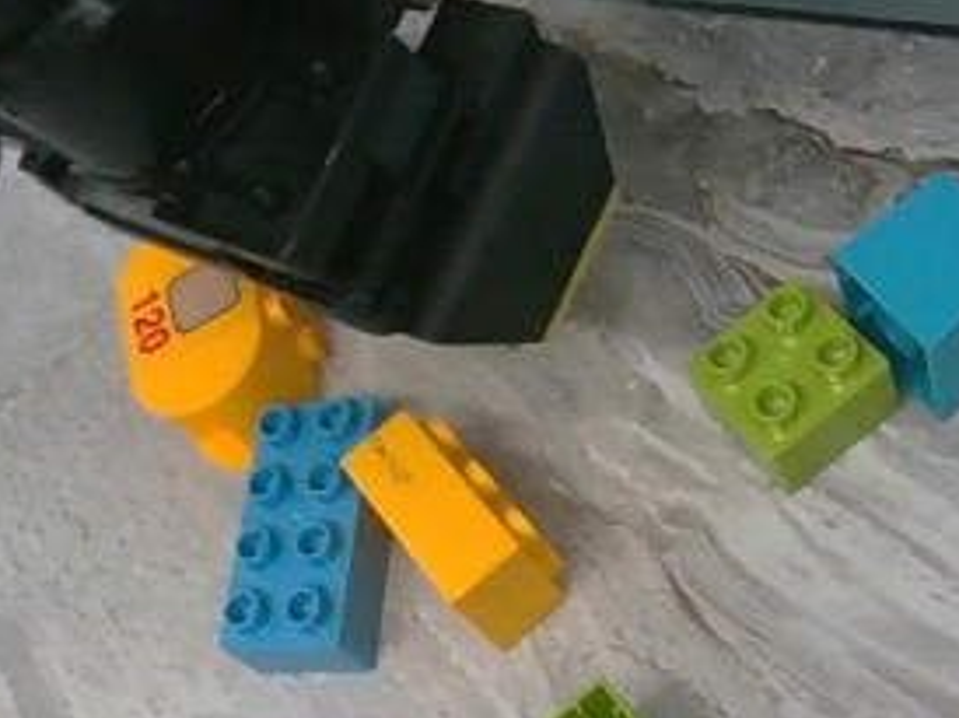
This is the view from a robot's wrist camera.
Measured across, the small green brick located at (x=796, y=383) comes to 3.2 centimeters.
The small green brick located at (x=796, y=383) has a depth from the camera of 28.5 centimeters.
